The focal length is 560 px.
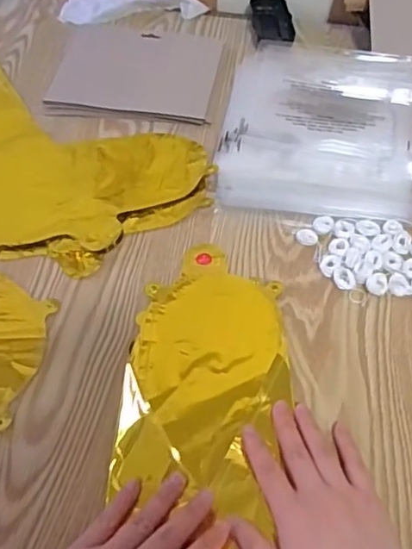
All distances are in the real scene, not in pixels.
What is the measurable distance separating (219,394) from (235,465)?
0.186 ft

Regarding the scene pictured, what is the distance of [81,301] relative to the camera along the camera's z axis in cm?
50.7

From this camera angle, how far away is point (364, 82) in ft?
2.207

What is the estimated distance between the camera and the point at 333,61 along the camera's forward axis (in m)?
0.702

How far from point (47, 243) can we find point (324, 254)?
0.869ft

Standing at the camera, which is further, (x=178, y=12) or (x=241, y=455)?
(x=178, y=12)

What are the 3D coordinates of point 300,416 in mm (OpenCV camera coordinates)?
(74, 109, 434)

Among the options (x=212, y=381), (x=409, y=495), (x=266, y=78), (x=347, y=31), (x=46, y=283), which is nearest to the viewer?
(x=409, y=495)

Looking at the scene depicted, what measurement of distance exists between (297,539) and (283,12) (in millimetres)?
671

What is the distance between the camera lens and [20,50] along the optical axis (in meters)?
0.731

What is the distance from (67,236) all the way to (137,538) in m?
0.279

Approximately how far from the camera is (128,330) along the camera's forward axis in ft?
1.597

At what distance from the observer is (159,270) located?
52.5 cm

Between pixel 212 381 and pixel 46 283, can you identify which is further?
pixel 46 283

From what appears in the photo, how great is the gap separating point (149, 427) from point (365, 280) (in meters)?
0.232

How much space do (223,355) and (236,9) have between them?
0.559 meters

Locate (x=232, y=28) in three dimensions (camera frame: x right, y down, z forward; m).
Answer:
(0.038, -0.349, 0.763)

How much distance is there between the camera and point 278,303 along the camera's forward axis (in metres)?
0.503

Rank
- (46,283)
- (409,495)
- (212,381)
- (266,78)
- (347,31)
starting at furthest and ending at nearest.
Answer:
(347,31), (266,78), (46,283), (212,381), (409,495)

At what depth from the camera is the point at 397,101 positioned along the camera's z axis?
0.653 meters

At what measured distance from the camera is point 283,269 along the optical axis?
20.66 inches

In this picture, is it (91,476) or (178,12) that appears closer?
(91,476)

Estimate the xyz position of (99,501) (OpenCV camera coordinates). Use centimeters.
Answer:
(-7.4, 15.8, 40.9)
